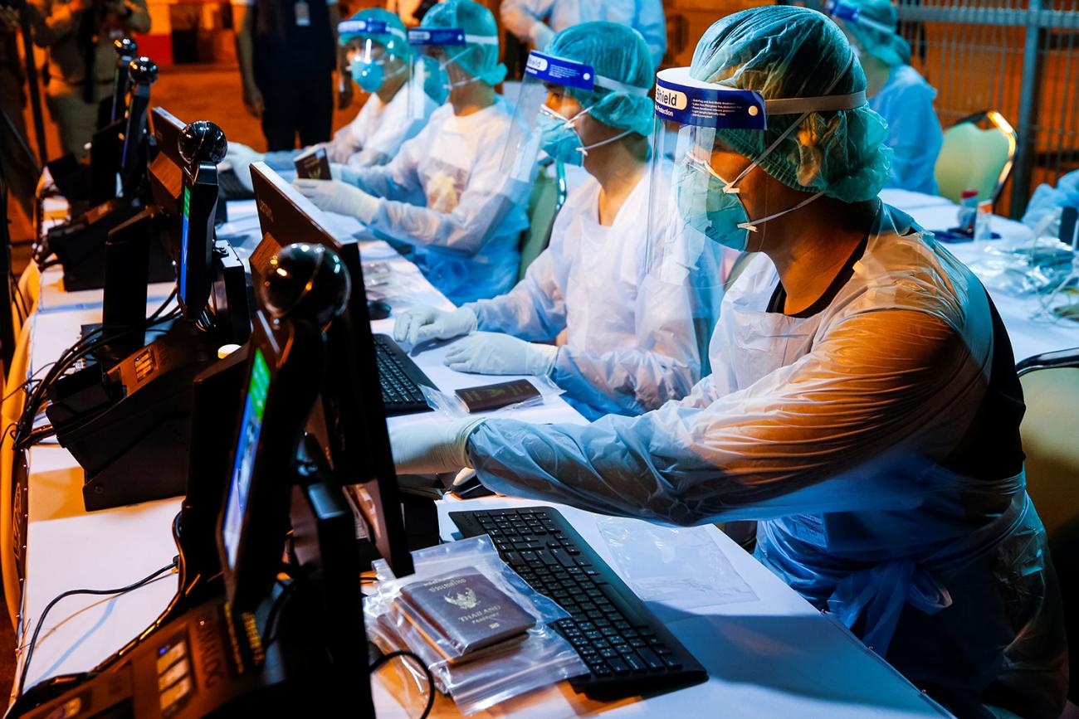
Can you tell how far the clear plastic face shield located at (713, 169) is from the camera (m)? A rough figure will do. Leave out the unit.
1.7

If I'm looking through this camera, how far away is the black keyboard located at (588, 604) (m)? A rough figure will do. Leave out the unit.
1.6

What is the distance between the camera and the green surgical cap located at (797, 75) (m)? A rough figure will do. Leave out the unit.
1.6

